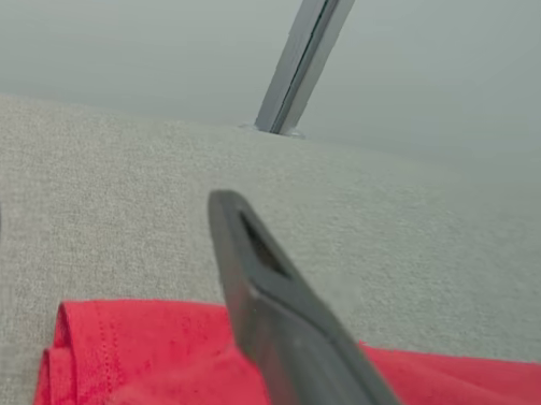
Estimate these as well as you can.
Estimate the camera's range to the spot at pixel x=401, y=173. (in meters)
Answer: About 0.47m from the camera.
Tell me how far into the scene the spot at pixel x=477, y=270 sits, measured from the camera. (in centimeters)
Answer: Somewhere near 36cm.
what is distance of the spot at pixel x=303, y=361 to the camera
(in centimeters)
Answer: Around 7cm.
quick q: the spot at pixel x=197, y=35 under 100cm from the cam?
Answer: yes
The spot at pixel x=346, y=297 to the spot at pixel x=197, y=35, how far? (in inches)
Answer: Looks like 19in.
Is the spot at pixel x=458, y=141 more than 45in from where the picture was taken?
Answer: no
